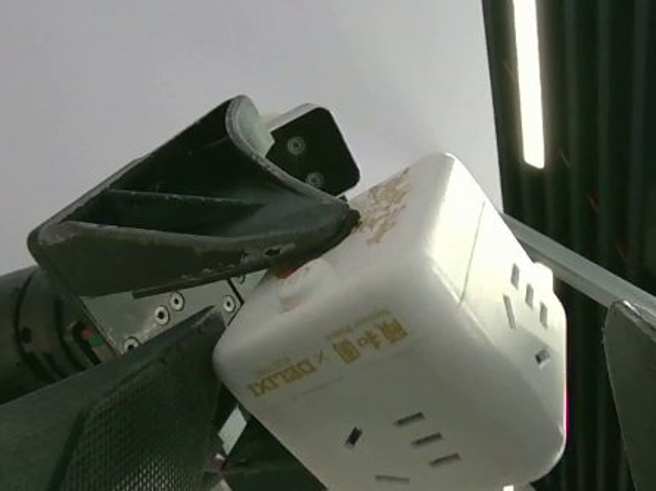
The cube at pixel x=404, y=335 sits 3.1 centimetres from the gripper's fingertips.
